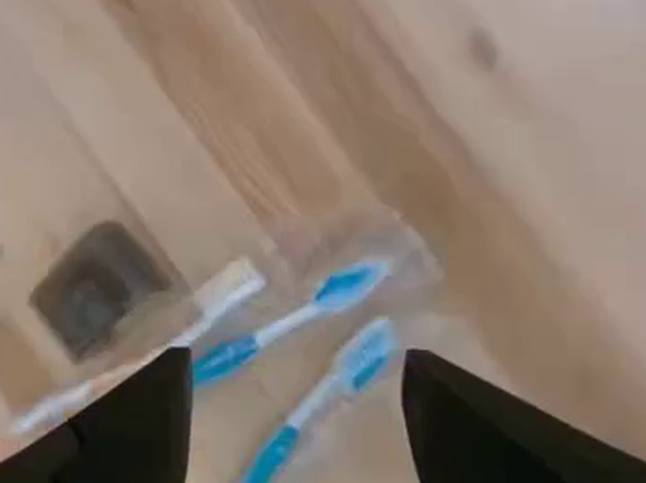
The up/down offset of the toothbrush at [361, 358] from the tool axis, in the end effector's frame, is 0.064 m down.
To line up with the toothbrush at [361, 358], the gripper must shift right.
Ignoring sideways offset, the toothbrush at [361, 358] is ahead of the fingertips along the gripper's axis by 0.121 m.
